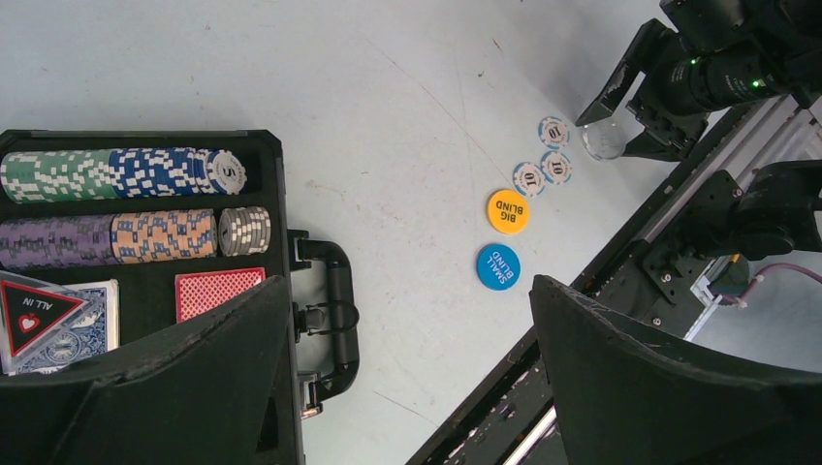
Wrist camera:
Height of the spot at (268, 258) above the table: 53 mm
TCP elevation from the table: 271 mm
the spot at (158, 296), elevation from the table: 55 mm
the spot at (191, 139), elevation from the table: 54 mm
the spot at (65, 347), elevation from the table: 61 mm
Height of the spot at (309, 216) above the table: 0 mm
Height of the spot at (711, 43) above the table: 189 mm
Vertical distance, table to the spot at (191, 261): 55 mm
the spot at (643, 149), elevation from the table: 37 mm
